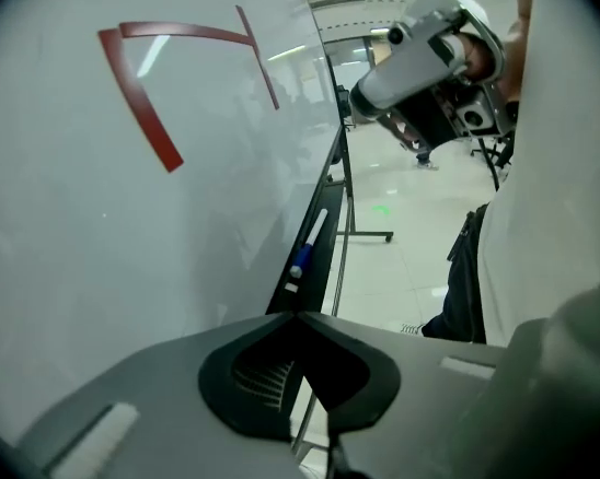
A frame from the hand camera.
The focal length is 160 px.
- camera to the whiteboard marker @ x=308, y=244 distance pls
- The range from the camera to the whiteboard marker @ x=308, y=244 is 197 mm.
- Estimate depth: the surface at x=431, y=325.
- The surface at x=431, y=325 has a depth from the camera of 563 mm.
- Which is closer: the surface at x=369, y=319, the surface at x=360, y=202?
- Of the surface at x=369, y=319 and the surface at x=360, y=202, the one in front from the camera's view is the surface at x=369, y=319.
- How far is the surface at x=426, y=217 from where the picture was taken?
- The camera sees the surface at x=426, y=217 at a depth of 1304 mm.
